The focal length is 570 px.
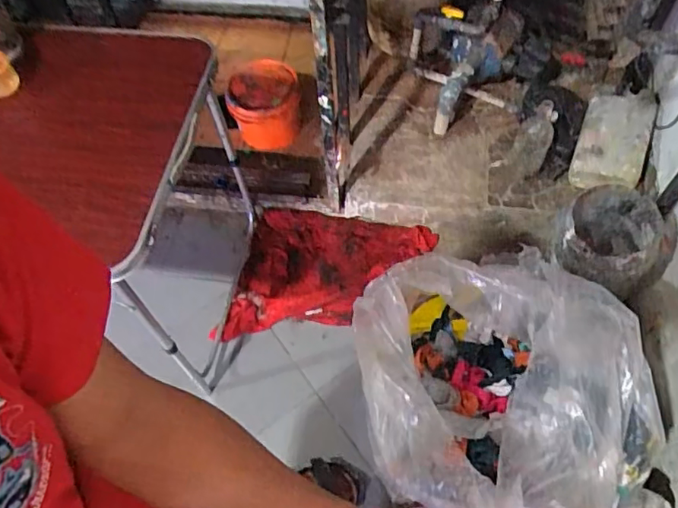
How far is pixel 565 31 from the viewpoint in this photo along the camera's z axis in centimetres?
170.0

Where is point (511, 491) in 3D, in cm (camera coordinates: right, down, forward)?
(26.1, 35.8, 85.4)

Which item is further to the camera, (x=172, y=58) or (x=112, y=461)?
(x=172, y=58)

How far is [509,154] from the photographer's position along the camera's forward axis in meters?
1.742

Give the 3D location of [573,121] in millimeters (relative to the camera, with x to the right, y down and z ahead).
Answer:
(676, -383, 1633)

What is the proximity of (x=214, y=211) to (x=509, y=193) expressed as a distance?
36.29 inches

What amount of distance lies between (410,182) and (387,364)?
2.306ft

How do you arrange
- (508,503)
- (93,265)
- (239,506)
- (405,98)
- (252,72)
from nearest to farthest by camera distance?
(93,265), (239,506), (508,503), (252,72), (405,98)

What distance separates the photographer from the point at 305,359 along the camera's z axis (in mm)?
1564

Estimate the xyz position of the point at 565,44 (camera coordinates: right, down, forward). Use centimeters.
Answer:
(70.9, -65.5, 177.0)

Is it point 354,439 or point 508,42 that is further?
point 508,42

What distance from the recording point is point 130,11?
6.997ft

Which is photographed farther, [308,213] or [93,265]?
[308,213]

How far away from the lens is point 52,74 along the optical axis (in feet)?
3.877

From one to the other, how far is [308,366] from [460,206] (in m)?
0.632

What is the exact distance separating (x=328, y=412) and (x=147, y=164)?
80.8 cm

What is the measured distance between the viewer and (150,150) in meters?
1.082

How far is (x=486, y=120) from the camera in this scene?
5.945 ft

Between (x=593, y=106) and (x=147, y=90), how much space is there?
121.0cm

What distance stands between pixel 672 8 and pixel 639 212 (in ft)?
1.906

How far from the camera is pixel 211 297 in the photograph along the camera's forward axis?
165.2cm

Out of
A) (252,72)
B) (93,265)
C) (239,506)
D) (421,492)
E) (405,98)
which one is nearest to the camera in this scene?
(93,265)

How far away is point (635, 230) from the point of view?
1.541m
